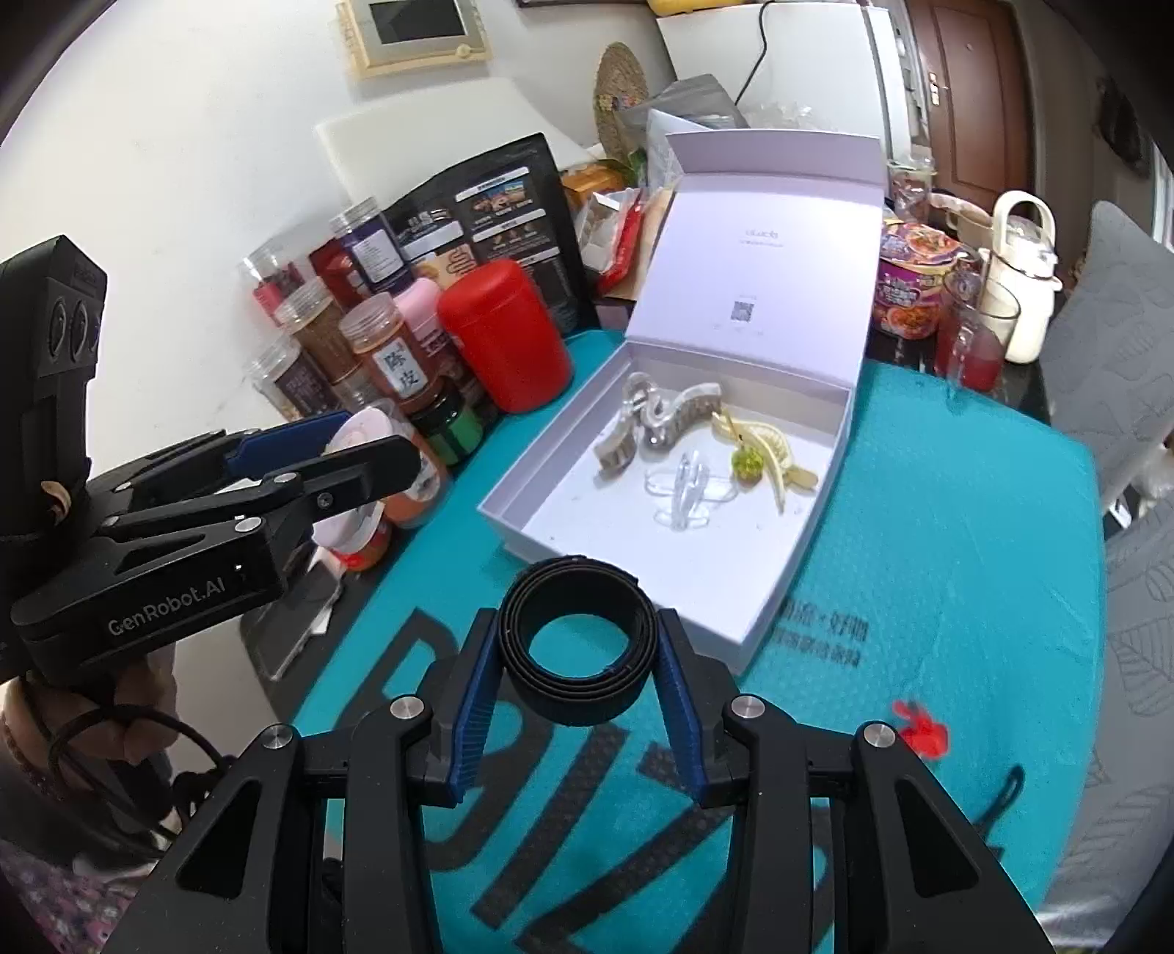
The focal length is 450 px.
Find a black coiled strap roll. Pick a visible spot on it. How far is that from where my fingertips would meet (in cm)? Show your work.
Where the fingertips would meet: at (581, 625), depth: about 12.9 cm
Black coiled strap roll: at (556, 588), depth: about 12.0 cm
Forward = object depth - fingertip depth = 12.0 - 12.9 = -0.9 cm
Right of the fingertips: about -0.7 cm
Down from the fingertips: about -1.3 cm
Distance = sqrt(forward^2 + right^2 + down^2) = sqrt((-0.9)^2 + (-0.7)^2 + (-1.3)^2) = 1.7 cm
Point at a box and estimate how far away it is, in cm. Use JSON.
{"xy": [756, 296], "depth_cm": 34.5}
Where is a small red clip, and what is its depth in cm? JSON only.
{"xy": [927, 737], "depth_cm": 17.5}
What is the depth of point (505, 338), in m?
0.426
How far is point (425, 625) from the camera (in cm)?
36.7
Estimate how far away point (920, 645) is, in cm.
22.4
